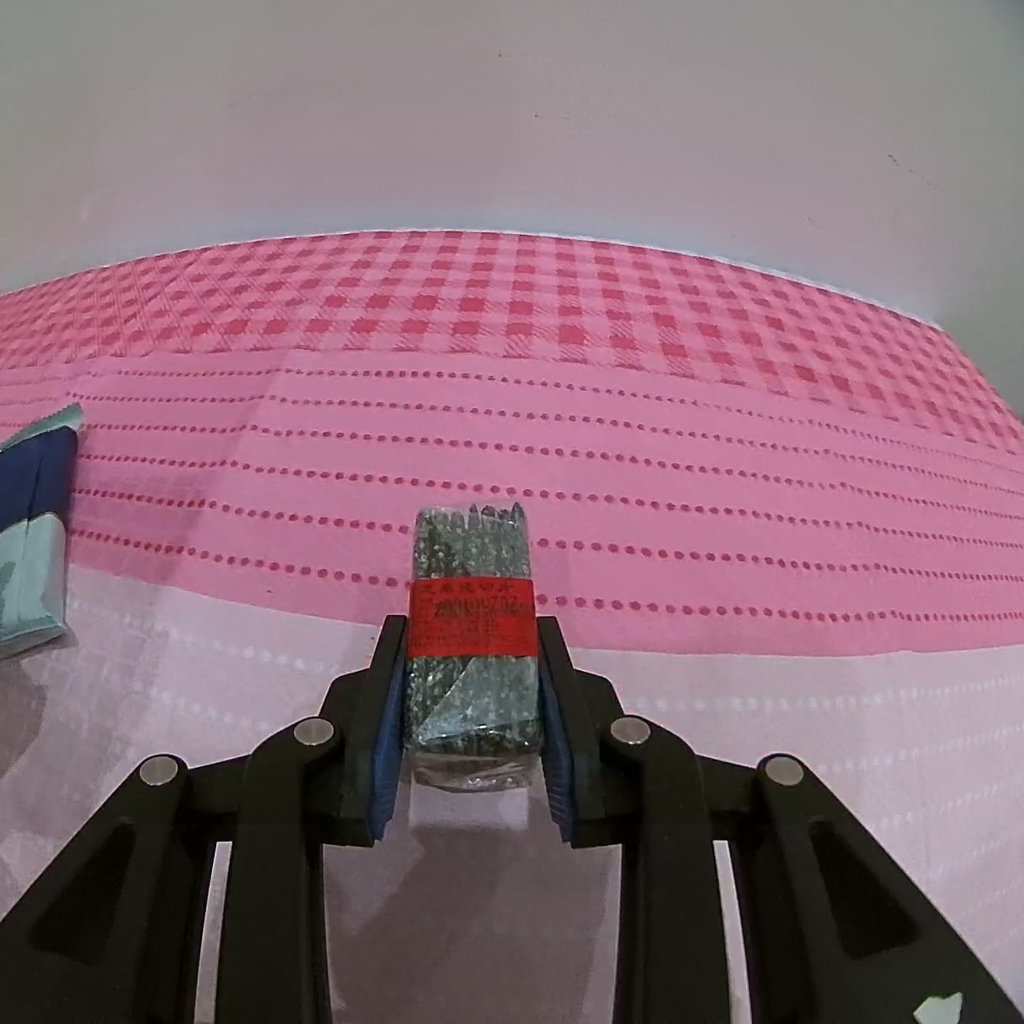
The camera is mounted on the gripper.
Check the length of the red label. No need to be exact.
Looks like 1 in.

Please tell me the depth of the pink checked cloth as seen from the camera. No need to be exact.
Looks like 6 in.

